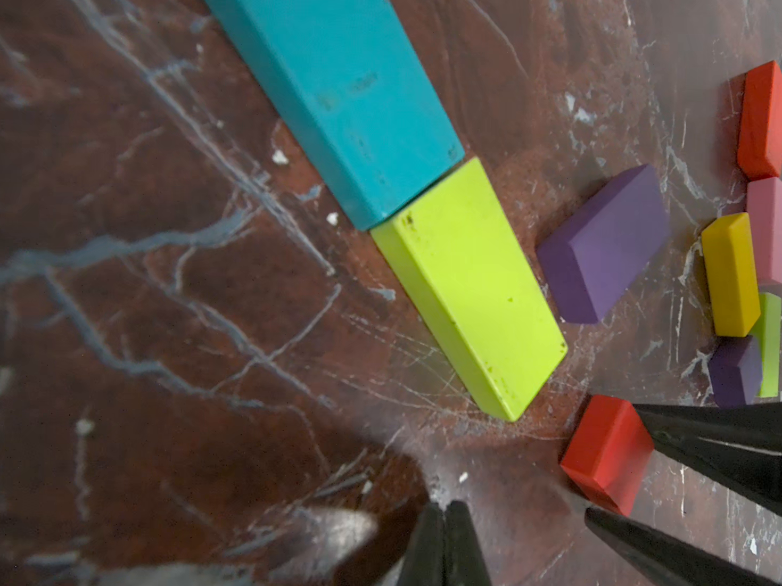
Q: Not the length, the width: how wide is the yellow bar near (726, 236)?
A: Maybe 2.7 cm.
Q: How much length does the yellow bar near (726, 236) have?
A: It measures roughly 6.3 cm.
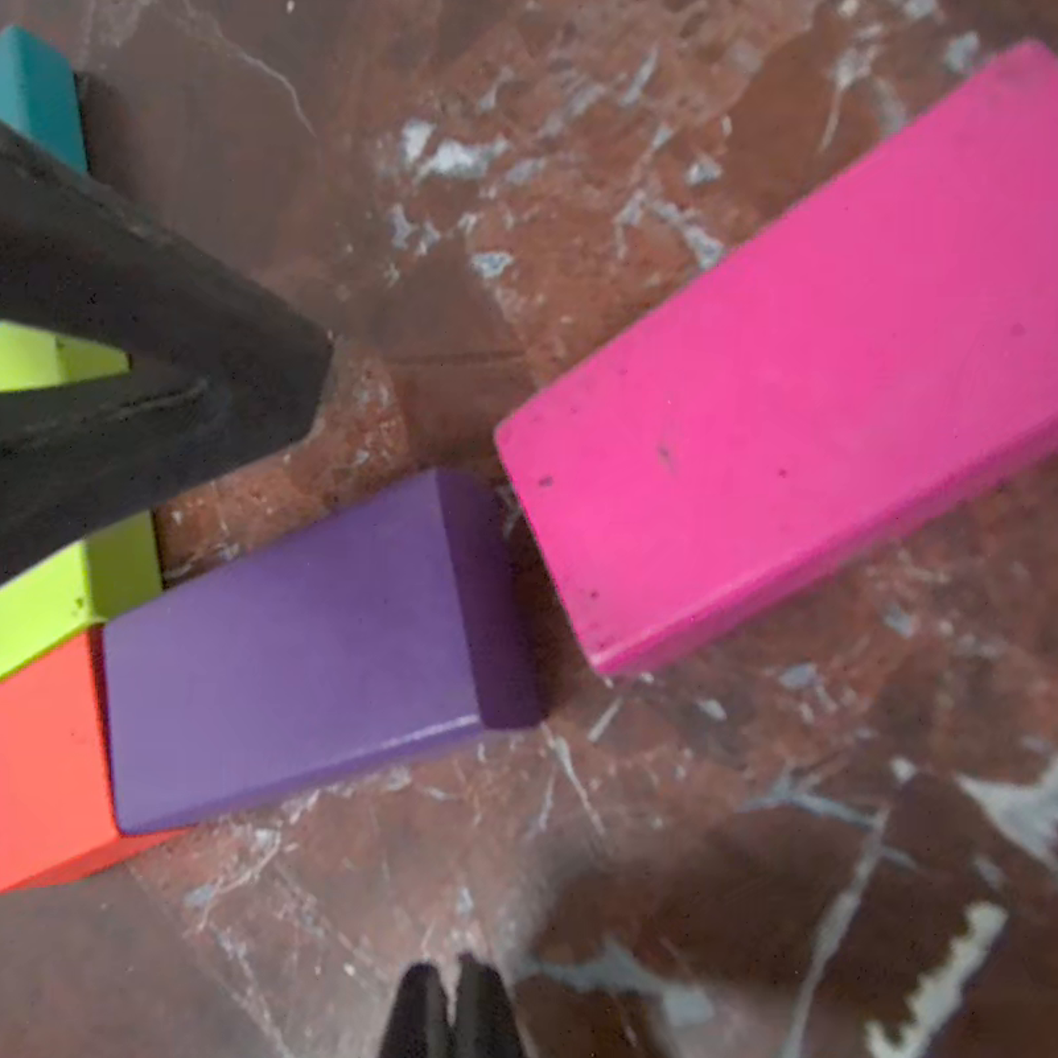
Q: Not the length, the width: how wide is the purple bar?
A: Maybe 2.8 cm.
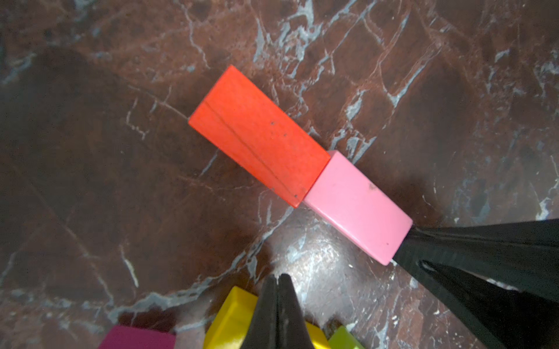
Q: Not the length, the width: how wide is the pink block near (344, 197)?
A: Maybe 2.9 cm.
